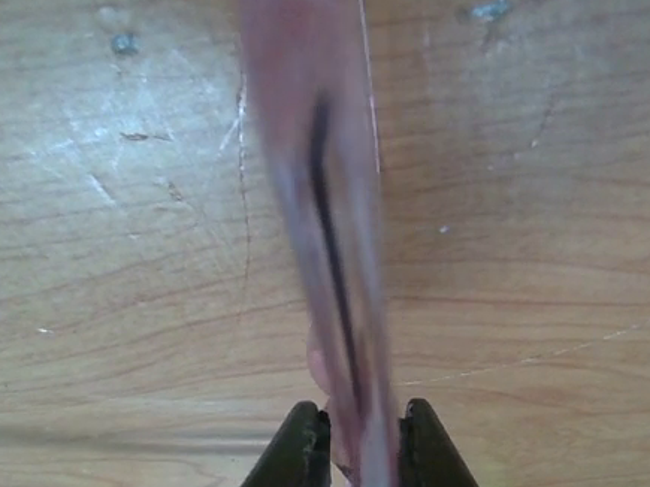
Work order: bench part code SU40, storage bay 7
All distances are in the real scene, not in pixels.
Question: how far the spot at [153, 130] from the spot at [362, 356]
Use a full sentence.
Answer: The distance separating the spot at [153, 130] and the spot at [362, 356] is roughly 59 mm.

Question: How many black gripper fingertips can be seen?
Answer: Two

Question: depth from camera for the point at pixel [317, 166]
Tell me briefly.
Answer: The point at pixel [317, 166] sits 81 mm from the camera.

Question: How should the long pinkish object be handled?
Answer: Grip it gently and move it slowly, since it looks thin and may be flexible.

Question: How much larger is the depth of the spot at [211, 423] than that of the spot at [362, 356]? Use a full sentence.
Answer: Along the viewing axis, the spot at [211, 423] lies beyond the spot at [362, 356] by 24 mm.

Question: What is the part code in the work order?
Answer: SU40

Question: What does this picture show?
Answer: A blurry, pinkish, long and narrow object with a dark line down it is at a gripper's black fingertips, above a scratched wooden surface.

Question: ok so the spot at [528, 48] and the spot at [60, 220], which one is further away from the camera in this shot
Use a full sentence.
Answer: For the spot at [528, 48] versus the spot at [60, 220], the deeper object is the spot at [60, 220].

